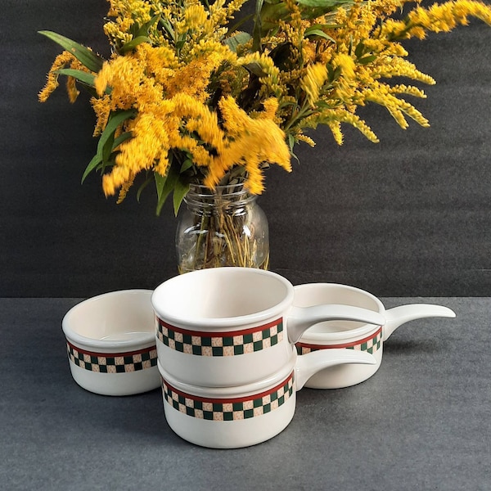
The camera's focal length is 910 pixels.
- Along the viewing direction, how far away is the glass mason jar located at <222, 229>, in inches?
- It's 34 in away.
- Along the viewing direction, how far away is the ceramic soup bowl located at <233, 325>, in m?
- Looks like 0.74 m.
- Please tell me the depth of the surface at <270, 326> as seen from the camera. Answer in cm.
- Approximately 76 cm.
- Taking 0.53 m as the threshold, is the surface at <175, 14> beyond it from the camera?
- Yes.
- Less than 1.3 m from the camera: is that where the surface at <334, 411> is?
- Yes.
